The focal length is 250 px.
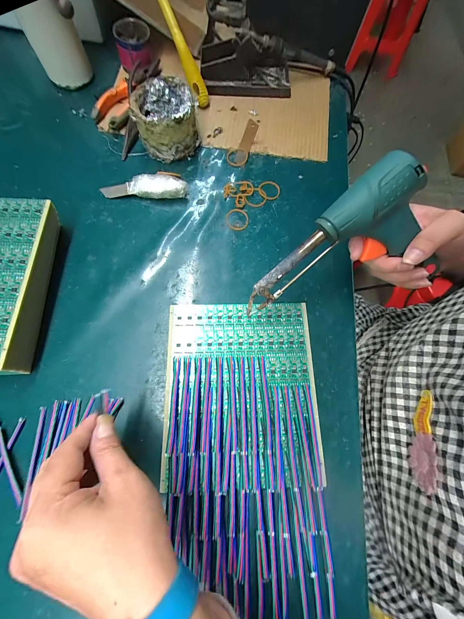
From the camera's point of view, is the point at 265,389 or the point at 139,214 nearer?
the point at 265,389

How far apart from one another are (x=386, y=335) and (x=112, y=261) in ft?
1.301

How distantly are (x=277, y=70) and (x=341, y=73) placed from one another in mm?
116

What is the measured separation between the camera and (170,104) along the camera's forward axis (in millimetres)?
336

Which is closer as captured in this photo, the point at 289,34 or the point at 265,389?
the point at 265,389

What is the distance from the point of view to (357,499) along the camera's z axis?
252 millimetres

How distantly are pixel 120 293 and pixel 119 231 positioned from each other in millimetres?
91

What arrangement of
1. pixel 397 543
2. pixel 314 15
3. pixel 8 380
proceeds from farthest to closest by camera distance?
pixel 314 15, pixel 8 380, pixel 397 543

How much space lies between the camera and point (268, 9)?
0.408 meters

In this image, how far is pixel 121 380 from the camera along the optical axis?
27.8 cm

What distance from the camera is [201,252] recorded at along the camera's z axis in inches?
13.13

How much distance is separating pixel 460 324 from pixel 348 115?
20.67 inches

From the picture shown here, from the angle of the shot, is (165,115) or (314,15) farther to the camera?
(314,15)

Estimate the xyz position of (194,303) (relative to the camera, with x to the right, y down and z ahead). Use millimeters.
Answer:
(-46, -8, 310)

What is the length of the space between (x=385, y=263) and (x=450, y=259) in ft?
0.268

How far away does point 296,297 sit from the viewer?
0.314 meters

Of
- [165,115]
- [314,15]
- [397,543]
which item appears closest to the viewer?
[397,543]

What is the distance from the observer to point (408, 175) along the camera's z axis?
0.207 meters

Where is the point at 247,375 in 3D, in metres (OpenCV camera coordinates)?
(0.018, 0.075, 0.283)

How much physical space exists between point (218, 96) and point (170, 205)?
0.216m

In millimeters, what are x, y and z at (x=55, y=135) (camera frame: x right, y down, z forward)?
(-267, -264, 382)

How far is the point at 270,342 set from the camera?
29.5 centimetres

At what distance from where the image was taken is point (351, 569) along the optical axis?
0.231 m
